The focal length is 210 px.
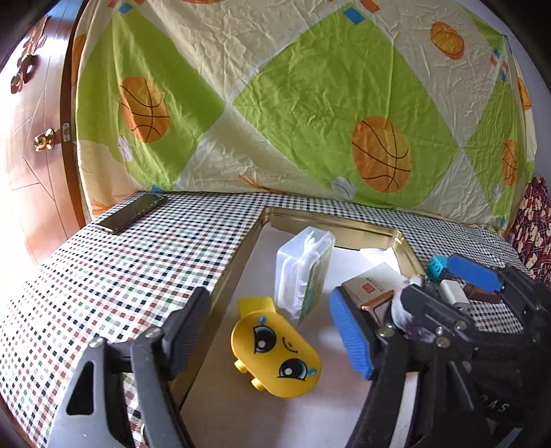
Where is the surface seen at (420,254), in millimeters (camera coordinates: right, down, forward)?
(264, 33, 299)

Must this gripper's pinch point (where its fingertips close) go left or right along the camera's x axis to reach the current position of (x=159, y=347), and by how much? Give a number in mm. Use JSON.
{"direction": "left", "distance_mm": 40}

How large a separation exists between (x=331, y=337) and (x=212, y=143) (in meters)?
0.396

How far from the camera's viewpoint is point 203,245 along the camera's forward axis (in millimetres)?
286

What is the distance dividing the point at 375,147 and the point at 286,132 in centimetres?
18.4

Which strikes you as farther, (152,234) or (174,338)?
(152,234)

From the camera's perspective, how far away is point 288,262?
0.463ft

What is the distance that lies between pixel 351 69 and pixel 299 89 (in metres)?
0.115

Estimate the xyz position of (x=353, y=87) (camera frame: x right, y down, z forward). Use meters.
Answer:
(0.157, -0.279, 0.300)

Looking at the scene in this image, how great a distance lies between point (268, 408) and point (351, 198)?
0.435 m

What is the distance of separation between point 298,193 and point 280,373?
0.405 m

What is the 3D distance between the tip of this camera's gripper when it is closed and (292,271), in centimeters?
2.2

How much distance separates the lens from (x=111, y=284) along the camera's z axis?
0.648 feet

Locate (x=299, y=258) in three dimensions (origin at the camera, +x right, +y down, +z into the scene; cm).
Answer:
(2.0, 1.5, 13.8)

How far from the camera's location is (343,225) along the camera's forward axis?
272 millimetres

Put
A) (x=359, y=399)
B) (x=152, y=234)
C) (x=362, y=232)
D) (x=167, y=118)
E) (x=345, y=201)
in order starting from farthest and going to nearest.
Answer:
(x=345, y=201) > (x=167, y=118) > (x=152, y=234) > (x=362, y=232) > (x=359, y=399)

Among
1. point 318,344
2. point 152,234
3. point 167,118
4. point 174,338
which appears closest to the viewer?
point 174,338

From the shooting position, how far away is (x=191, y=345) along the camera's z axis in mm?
75

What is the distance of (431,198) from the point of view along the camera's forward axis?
15.78 inches

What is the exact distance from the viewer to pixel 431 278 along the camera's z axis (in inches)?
9.39

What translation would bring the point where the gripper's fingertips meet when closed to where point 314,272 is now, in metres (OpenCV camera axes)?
(0.032, -0.009, 0.014)

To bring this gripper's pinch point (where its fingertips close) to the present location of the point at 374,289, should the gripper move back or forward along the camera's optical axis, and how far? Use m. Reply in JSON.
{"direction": "forward", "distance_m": 0.053}

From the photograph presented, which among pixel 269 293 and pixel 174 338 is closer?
pixel 174 338

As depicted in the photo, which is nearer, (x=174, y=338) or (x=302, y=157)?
(x=174, y=338)

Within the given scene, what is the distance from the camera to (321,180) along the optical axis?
430 millimetres

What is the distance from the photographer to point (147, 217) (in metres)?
0.345
